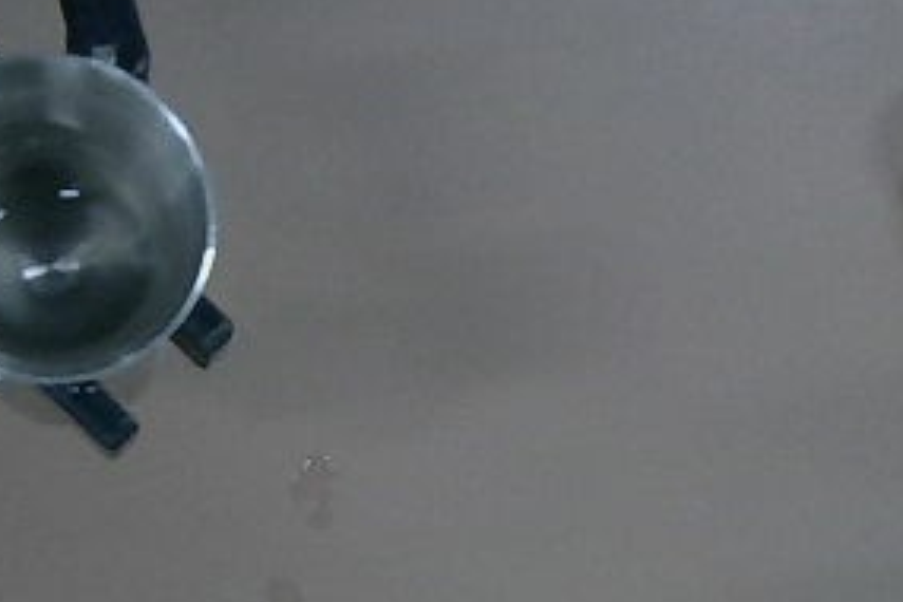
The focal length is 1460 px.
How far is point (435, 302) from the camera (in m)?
0.481
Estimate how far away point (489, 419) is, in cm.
46.4
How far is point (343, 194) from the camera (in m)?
0.495
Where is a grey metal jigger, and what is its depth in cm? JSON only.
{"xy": [45, 229], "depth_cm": 23.6}
